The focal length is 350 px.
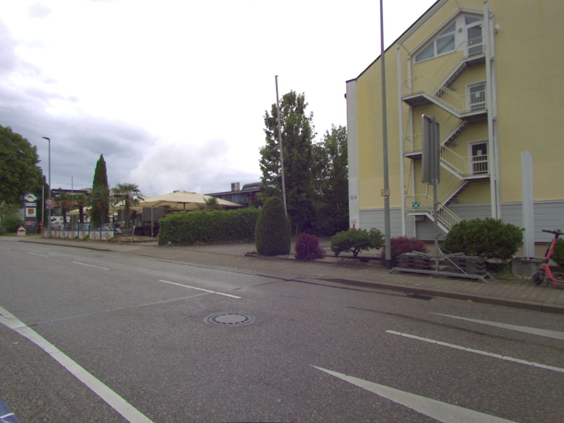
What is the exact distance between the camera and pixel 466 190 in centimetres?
2045

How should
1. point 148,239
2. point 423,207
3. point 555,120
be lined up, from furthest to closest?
point 148,239 → point 423,207 → point 555,120

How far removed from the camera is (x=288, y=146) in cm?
2694

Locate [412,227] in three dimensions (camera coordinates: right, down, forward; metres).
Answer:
(7.97, 0.93, 22.16)

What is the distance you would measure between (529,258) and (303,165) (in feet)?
61.0

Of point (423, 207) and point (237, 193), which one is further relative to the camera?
point (237, 193)

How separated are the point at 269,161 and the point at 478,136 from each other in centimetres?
1351

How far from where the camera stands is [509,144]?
1928cm

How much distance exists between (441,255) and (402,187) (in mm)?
11790

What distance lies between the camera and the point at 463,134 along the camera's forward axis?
20.5 metres

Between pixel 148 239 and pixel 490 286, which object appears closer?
pixel 490 286

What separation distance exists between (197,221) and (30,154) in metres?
58.1

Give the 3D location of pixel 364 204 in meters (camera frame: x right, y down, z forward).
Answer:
(5.50, -0.42, 24.05)

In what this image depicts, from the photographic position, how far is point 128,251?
18.2 metres

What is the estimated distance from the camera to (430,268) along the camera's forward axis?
9.46 metres

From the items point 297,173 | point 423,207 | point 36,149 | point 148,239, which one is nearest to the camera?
point 423,207

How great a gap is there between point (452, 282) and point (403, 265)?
1255mm

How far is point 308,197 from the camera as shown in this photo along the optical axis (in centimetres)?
2765

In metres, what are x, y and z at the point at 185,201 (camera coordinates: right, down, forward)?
(-7.48, -0.74, 26.72)

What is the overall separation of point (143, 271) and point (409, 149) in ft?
55.9

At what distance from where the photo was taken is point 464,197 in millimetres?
20497

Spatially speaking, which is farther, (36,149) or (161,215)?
(36,149)

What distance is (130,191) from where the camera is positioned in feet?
77.8
